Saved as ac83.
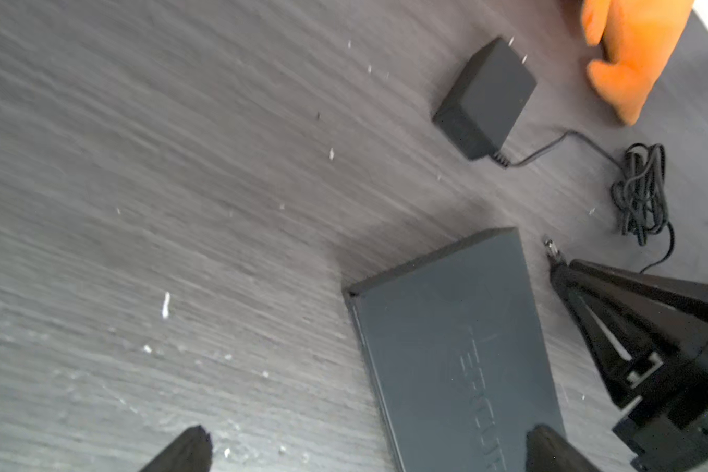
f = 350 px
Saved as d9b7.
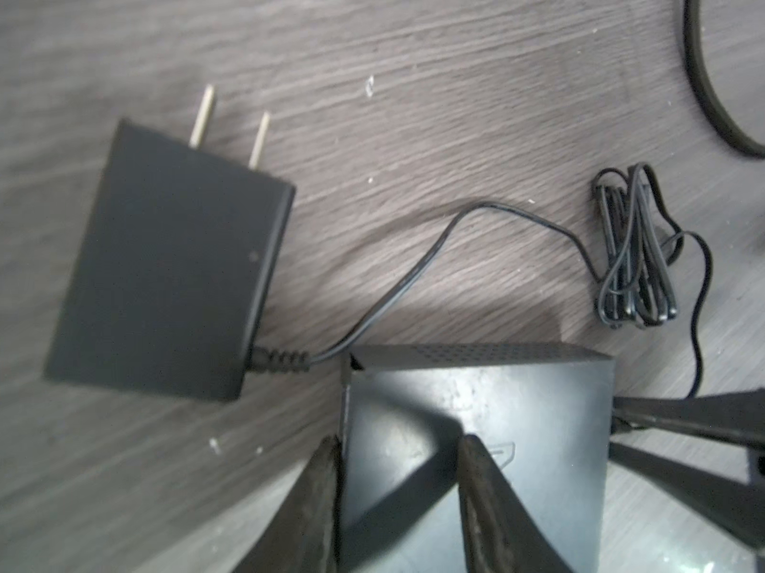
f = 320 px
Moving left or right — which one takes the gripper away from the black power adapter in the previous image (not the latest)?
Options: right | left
left
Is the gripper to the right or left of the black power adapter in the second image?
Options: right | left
right
